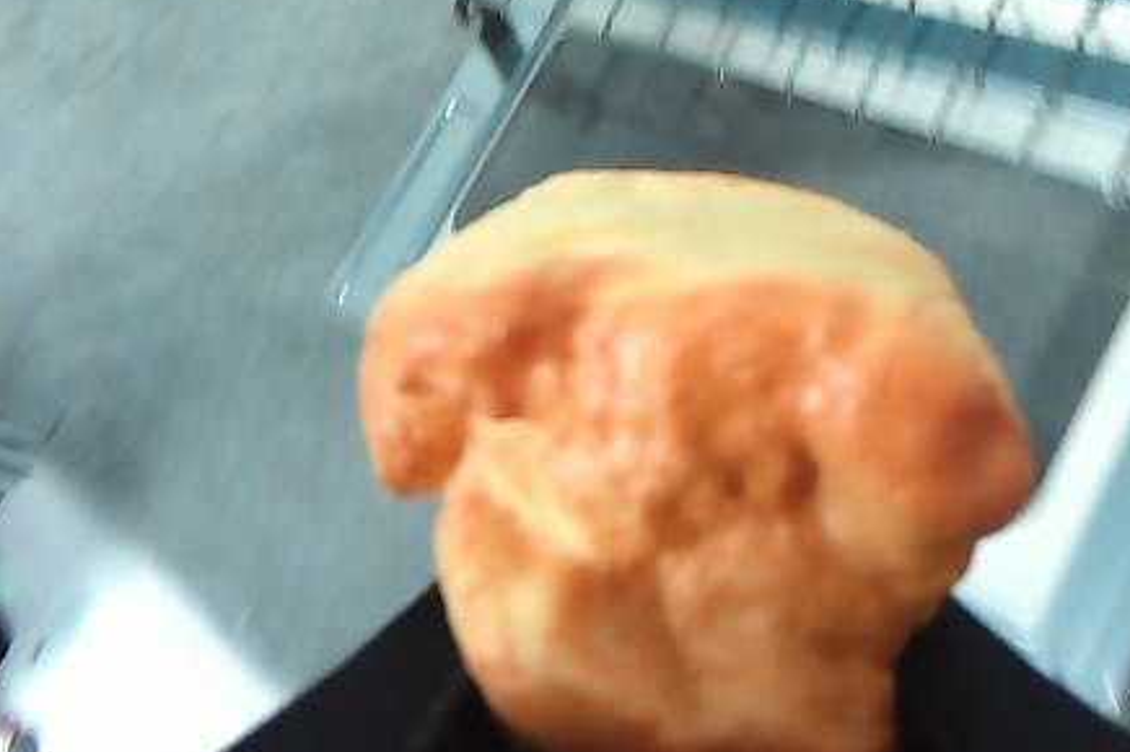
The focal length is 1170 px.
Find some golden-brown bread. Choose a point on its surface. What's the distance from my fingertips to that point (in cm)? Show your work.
Where the fingertips would meet: at (686, 531), depth ≈ 12.3 cm
Golden-brown bread: at (695, 462), depth ≈ 7.5 cm
Ahead = object depth − fingertip depth = 7.5 − 12.3 = -4.8 cm
Right of the fingertips ≈ 0.0 cm
Down from the fingertips ≈ -1.6 cm
Distance = √(ahead² + right² + down²) = √((-4.8)² + 0.0² + (-1.6)²) = 5.1 cm
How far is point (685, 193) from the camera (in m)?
0.10
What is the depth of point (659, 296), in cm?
7.9
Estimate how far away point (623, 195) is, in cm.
9.8
